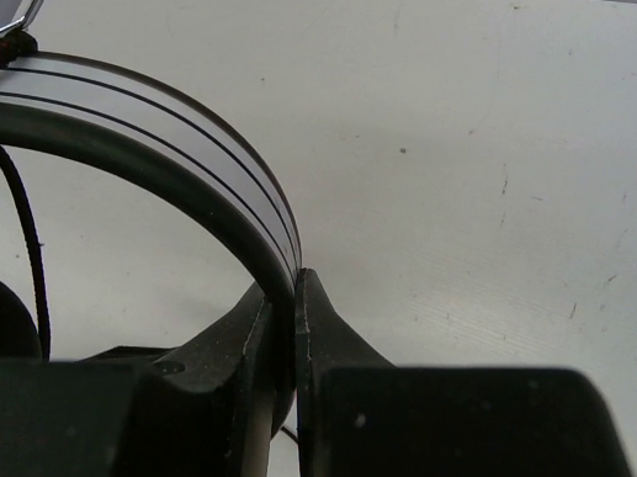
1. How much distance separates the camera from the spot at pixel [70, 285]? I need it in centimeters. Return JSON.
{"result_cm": 61.0}
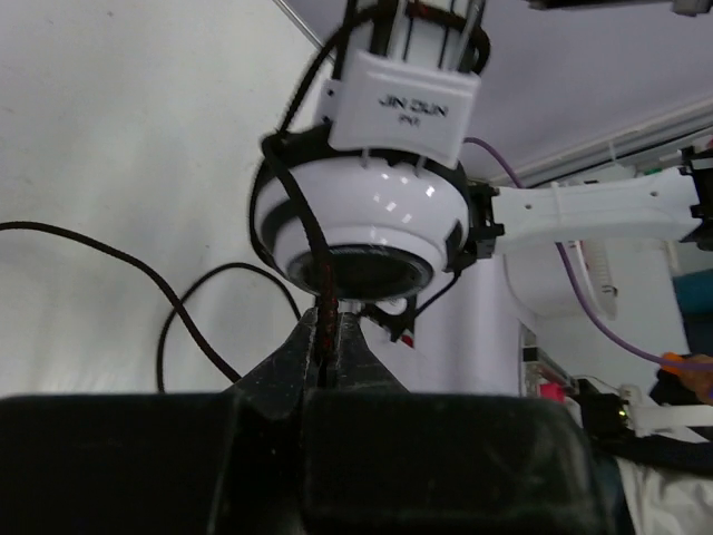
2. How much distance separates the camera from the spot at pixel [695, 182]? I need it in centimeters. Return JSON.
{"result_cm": 42.1}
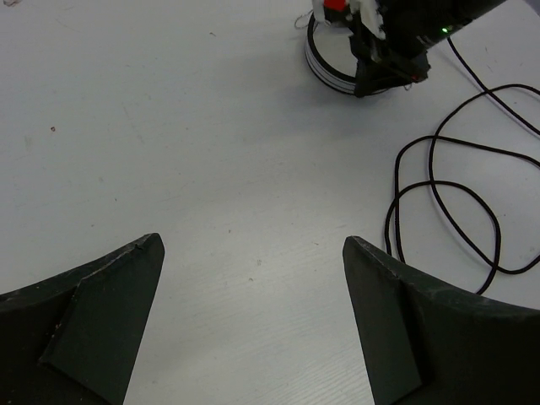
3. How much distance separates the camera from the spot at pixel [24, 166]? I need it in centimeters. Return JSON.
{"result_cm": 34.8}
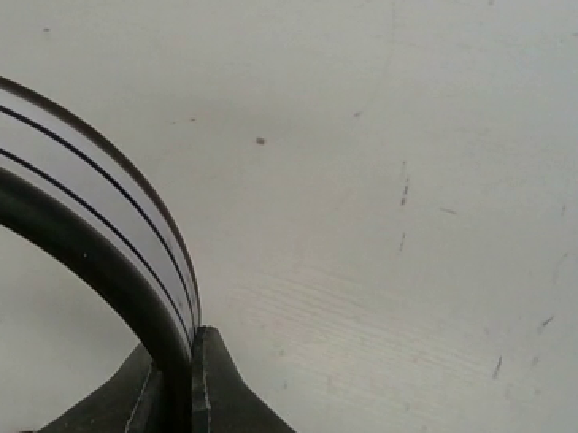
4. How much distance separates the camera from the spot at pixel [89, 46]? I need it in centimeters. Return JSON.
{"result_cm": 50.4}
